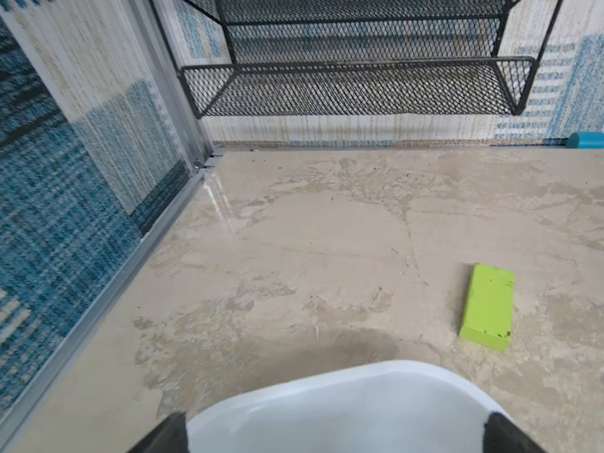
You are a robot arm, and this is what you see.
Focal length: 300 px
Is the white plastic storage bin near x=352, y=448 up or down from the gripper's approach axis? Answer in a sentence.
Shift down.
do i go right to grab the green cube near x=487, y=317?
yes
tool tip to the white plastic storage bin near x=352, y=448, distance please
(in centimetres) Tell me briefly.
8.5 centimetres in a straight line.
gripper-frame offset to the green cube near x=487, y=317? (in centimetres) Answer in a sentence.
The gripper should go 10.2 centimetres right, 4.0 centimetres down and 10.2 centimetres forward.
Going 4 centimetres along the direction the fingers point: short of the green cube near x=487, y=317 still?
yes
